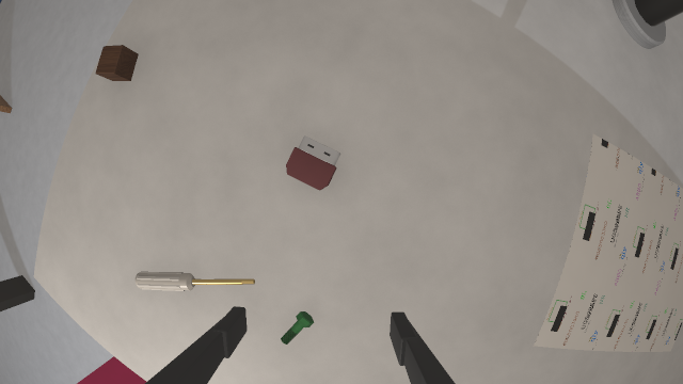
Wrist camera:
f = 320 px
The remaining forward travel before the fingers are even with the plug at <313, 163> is 91 mm.
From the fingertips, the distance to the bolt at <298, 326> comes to 107 mm.
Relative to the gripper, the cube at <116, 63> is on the left.
